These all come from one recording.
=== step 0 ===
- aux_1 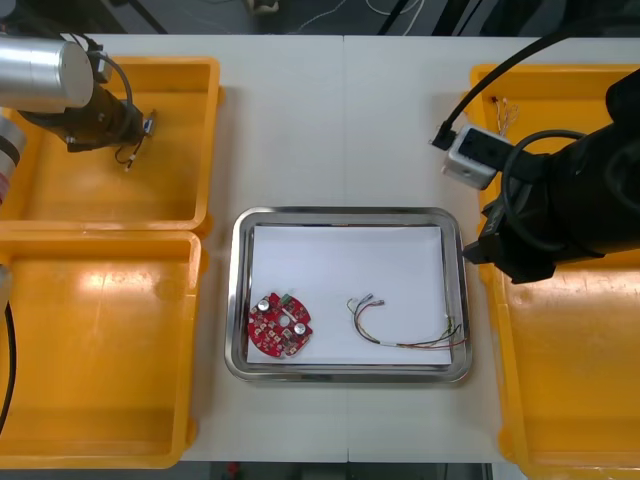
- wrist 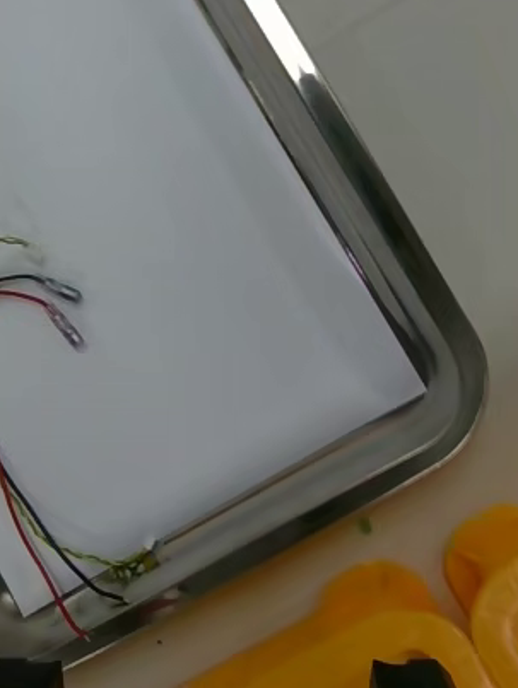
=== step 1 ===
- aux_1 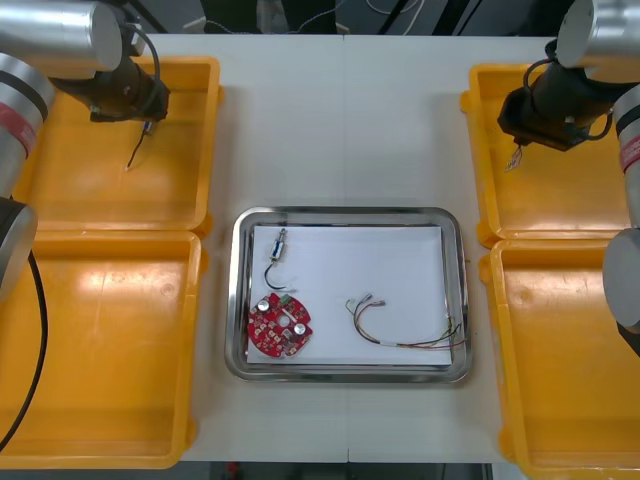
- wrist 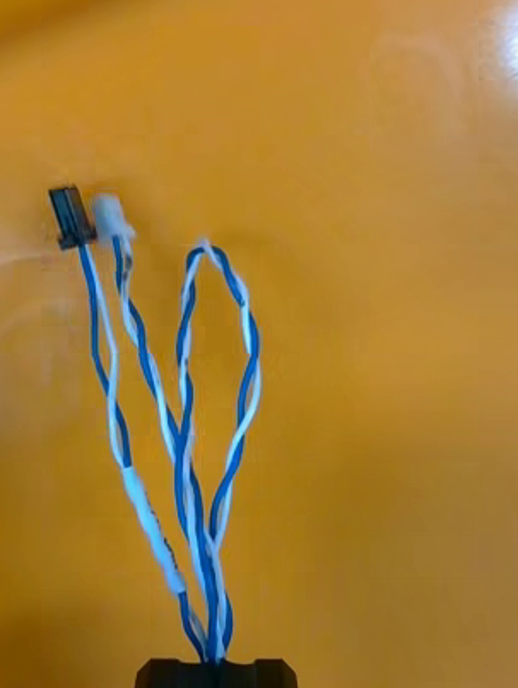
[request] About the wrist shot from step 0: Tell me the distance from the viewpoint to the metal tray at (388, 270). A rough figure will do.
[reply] 0.28 m.
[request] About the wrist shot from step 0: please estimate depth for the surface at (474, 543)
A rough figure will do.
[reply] Depth: 0.29 m.
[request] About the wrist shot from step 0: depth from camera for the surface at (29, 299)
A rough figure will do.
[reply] The camera is 0.30 m from the surface at (29, 299).
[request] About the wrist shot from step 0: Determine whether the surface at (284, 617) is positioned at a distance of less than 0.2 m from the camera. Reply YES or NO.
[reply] NO
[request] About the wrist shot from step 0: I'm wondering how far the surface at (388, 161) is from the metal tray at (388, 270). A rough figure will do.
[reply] Straight line: 0.05 m.
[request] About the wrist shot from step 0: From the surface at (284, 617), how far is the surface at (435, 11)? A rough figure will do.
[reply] My estimate is 0.27 m.
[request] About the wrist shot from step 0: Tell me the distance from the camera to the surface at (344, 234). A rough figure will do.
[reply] Its depth is about 0.29 m.
